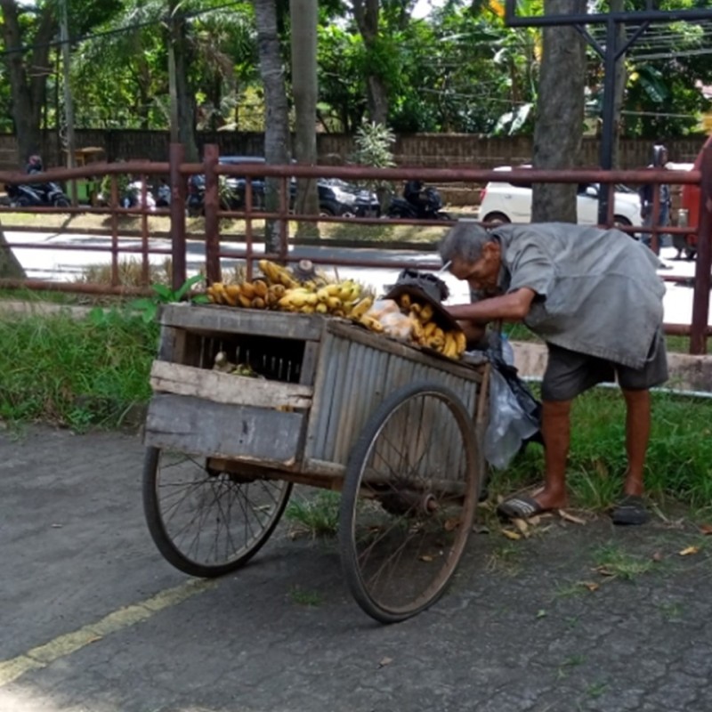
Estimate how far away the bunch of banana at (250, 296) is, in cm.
451.2
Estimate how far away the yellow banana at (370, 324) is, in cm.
441.0
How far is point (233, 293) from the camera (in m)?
4.539
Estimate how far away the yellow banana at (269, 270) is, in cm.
471.9
